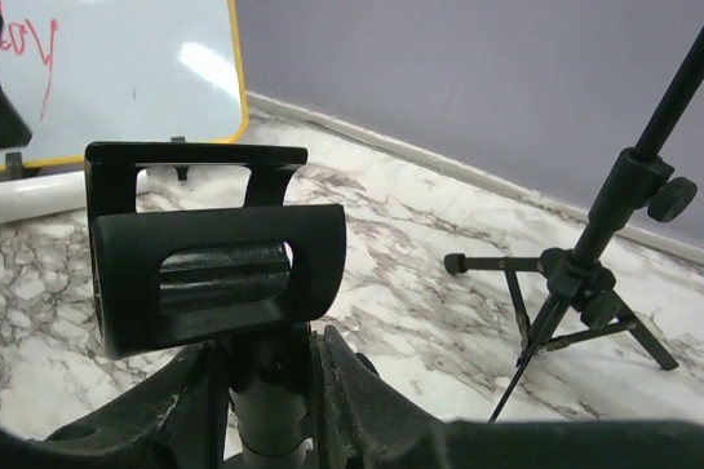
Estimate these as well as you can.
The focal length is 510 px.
1. Would a gripper starting at the right edge of the image have more or less risk of hitting the black mic tripod located at (579, 282) than one at the left edge?
more
2. As the wrist camera sees it, which direction, right or left, brings the gripper toward contact with the small knob located at (676, 194)?
right
